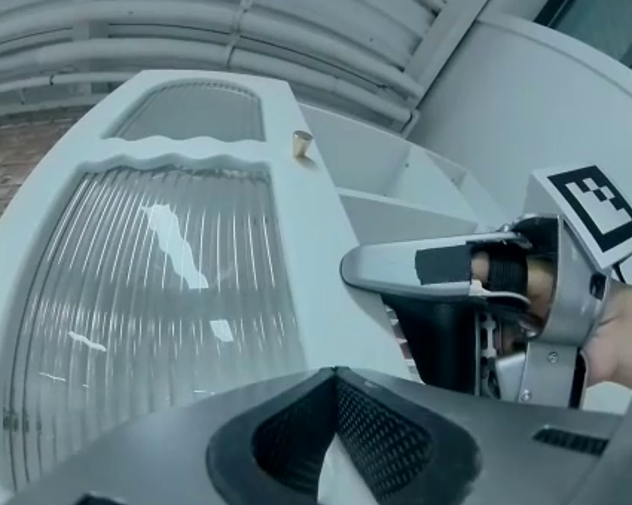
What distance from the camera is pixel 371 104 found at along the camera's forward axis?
100.4 centimetres

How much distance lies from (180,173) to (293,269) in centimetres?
13.1

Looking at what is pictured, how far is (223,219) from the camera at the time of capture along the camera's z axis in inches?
6.28

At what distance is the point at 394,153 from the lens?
590 mm

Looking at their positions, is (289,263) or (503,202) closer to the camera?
(289,263)

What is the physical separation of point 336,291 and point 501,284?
95 millimetres

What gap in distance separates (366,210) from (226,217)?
0.653ft

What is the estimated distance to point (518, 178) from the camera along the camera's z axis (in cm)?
74.7

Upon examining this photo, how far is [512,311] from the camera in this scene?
0.298 feet

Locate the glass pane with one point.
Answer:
[150, 299]

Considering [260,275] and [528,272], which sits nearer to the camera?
[528,272]

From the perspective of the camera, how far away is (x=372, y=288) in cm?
12.4

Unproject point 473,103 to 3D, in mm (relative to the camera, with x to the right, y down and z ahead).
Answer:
(821, -811, 912)

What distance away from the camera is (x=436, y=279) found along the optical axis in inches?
4.00

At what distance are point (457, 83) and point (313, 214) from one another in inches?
58.56

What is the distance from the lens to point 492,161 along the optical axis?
0.852 m

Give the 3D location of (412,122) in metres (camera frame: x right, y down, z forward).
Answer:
(0.540, -0.752, 1.121)

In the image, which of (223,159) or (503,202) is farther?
(503,202)
